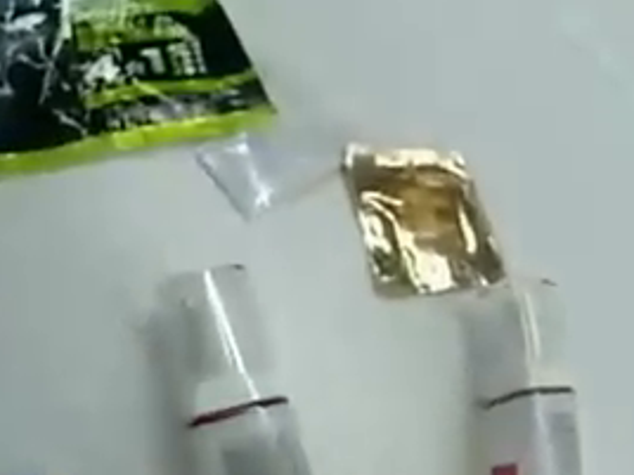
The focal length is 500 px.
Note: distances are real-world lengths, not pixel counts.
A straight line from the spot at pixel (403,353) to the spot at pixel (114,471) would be 103 mm long.
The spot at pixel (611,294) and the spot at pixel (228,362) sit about 191 mm from each other.
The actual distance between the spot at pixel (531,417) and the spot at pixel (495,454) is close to 21 mm.
